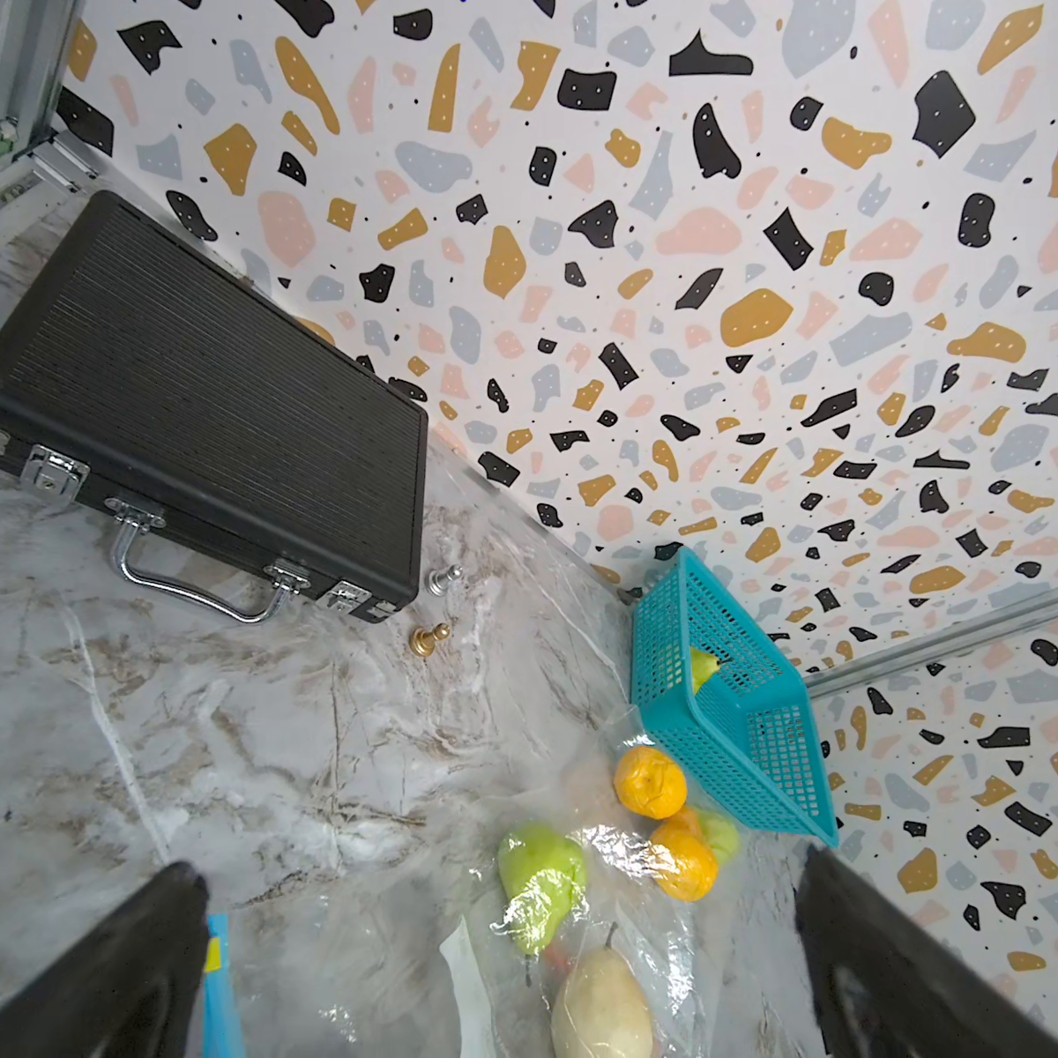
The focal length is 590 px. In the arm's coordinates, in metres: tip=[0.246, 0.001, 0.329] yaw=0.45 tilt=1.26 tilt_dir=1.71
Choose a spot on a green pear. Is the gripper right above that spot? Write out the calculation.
Green pear: at (543, 868)
Going straight down, the gripper lands at: (22, 996)
Gap right in the image ≈ 0.301 m
Gap up in the image ≈ 0.086 m
Image right, in the arm's axes = (cos(yaw), sin(yaw)) = (cos(0.45), sin(0.45)) = (0.900, 0.435)
Image up, in the arm's axes = (-sin(yaw), cos(yaw)) = (-0.435, 0.900)
Move = gap right * image right + gap up * image up = 0.301 * (0.900, 0.435) + 0.086 * (-0.435, 0.900) = (0.233, 0.208) m
New position = tip + move = (0.246, 0.001) + (0.233, 0.208) = (0.479, 0.209) m
Distance to move = sqrt(0.233^2 + 0.208^2) = 0.312 m
Lined up (within 0.02 m)? 0.312 >= 0.02, so no
